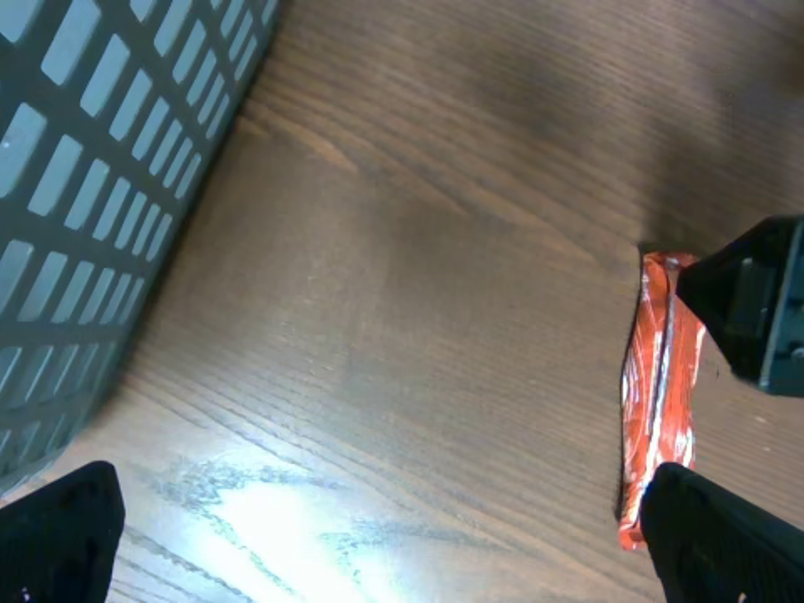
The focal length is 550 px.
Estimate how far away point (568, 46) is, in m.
0.35
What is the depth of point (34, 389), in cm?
21.8
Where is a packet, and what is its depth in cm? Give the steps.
Pixel: (662, 402)
Opposite edges: (621, 398), (688, 404)
Apparent size = √((688 - 621)² + (404 - 398)²) = 67 px
True size ≈ 4.2 cm
Depth = focal length · true size / apparent size = 550 · 4.2 / 67 = 34.5 cm
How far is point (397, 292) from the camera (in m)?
0.34
